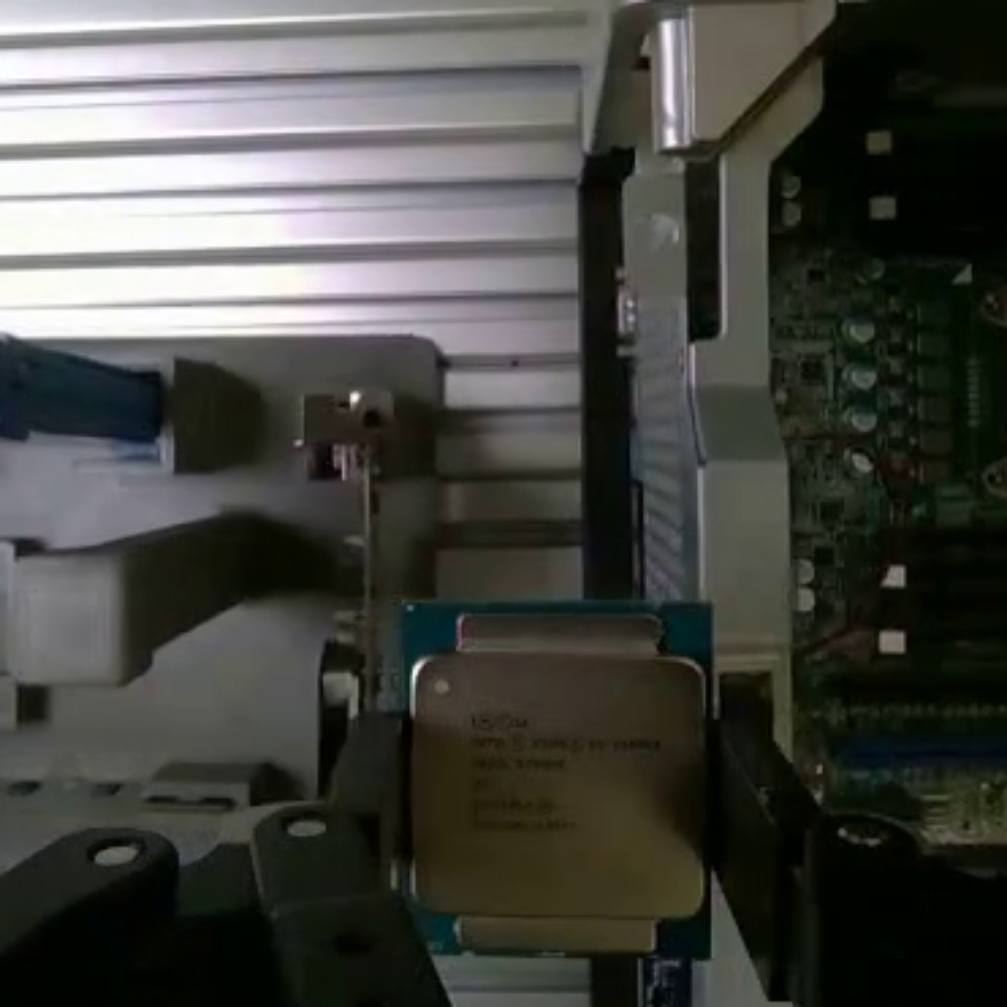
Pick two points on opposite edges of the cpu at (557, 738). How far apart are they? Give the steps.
Real size ≈ 4.4 cm
Endpoints: (557, 606), (557, 951)
Apparent size = 951 - 606 = 345 px
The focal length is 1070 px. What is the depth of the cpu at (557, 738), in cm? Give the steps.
Depth = focal length * real size / apparent size = 1070 * 4.4 / 345 = 13.6 cm
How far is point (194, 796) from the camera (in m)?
0.346
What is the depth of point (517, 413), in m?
0.370
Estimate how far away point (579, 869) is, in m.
0.137
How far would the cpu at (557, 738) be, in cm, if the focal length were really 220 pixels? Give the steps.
Depth = focal length * real size / apparent size = 220 * 4.4 / 345 = 2.8 cm
